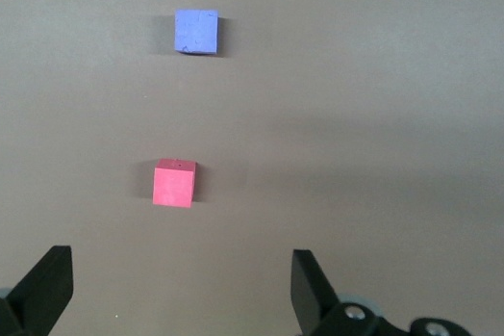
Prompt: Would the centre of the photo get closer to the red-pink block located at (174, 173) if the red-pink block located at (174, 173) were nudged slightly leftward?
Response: no

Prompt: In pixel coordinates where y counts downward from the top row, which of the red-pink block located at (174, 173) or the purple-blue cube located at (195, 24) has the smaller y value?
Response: the purple-blue cube

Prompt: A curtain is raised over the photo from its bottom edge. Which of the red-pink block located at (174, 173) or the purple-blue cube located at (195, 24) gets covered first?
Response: the red-pink block

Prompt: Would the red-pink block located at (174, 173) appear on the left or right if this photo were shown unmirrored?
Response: left

